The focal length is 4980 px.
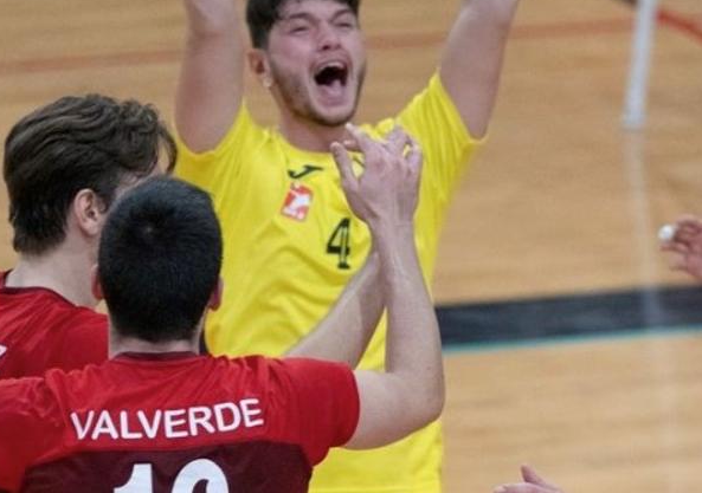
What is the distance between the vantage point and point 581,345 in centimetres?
1762

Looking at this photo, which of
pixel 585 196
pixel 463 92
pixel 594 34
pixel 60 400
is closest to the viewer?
pixel 60 400

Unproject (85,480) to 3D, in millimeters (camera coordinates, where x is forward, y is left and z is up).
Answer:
(7509, 399, -353)

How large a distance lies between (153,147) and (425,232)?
2.05 m

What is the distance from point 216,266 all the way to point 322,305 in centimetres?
274

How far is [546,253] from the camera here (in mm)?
19276

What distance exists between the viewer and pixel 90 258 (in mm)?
8480

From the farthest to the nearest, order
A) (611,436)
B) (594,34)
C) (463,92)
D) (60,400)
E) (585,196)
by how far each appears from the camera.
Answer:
(594,34)
(585,196)
(611,436)
(463,92)
(60,400)

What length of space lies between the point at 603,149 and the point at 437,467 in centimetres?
1136

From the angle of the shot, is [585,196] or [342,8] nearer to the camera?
[342,8]

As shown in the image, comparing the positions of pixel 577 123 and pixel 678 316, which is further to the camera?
pixel 577 123

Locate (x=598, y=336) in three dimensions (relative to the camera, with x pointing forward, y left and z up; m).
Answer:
(17.77, -0.88, -0.32)

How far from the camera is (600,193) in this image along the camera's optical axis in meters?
20.6

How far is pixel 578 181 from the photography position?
20886 millimetres

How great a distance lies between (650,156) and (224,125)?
37.0 feet

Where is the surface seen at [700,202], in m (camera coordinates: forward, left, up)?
(20.23, -1.42, 0.18)

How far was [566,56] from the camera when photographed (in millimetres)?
24249

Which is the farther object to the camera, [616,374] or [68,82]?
[68,82]

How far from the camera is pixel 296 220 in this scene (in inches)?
406

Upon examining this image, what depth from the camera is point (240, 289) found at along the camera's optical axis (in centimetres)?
1039

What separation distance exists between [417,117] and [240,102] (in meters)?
0.45

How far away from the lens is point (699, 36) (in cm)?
2503

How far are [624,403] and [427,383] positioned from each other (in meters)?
8.66
